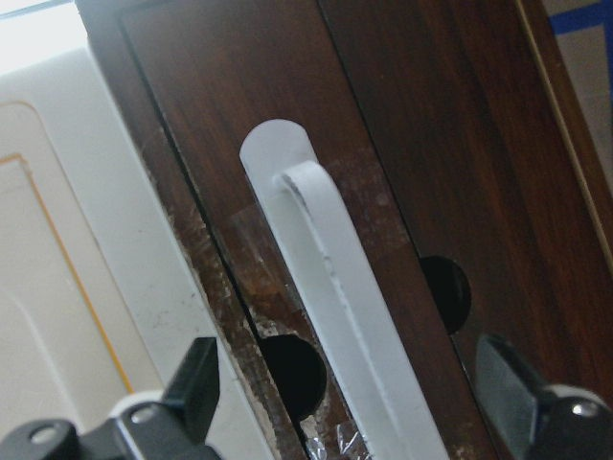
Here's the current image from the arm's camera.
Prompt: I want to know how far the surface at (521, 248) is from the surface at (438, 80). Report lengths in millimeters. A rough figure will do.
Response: 90 mm

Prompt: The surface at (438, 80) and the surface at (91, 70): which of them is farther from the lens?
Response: the surface at (438, 80)

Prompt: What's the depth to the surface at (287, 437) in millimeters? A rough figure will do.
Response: 186 mm

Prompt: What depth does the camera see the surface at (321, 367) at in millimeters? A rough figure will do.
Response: 193 mm

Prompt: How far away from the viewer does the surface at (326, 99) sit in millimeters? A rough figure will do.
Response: 193 mm

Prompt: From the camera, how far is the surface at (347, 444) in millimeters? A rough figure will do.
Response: 192 mm

